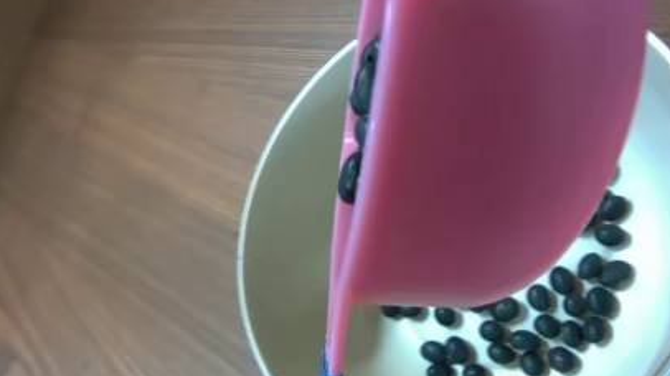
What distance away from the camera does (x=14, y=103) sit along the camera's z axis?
741 millimetres

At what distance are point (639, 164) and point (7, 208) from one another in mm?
688

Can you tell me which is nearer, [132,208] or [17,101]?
[132,208]

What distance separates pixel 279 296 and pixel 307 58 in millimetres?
223

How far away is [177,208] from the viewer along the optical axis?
1.435 feet

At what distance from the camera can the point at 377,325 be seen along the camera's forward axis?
0.794 feet

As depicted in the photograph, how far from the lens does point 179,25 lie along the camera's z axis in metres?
0.529

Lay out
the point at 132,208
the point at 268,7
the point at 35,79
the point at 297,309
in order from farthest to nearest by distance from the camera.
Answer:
the point at 35,79 → the point at 132,208 → the point at 268,7 → the point at 297,309

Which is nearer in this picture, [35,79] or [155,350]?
[155,350]

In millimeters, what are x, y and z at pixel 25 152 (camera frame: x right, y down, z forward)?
(-385, -43, 666)

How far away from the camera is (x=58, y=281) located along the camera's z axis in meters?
0.520

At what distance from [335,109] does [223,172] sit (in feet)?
0.647

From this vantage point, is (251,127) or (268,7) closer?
(251,127)

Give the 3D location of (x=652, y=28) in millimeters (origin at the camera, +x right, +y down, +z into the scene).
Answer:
(149, -74, 257)

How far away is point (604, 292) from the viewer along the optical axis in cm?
19.2

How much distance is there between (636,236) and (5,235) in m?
0.666

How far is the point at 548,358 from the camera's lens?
195mm

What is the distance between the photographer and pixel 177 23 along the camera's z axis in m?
0.533

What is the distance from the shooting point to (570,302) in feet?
0.646

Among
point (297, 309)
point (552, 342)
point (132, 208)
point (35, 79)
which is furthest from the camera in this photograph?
point (35, 79)

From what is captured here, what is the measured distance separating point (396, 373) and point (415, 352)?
0.012m

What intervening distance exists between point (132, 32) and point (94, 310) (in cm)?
30.0

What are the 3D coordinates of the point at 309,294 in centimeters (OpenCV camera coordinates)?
(-1.1, 4.8, 23.6)
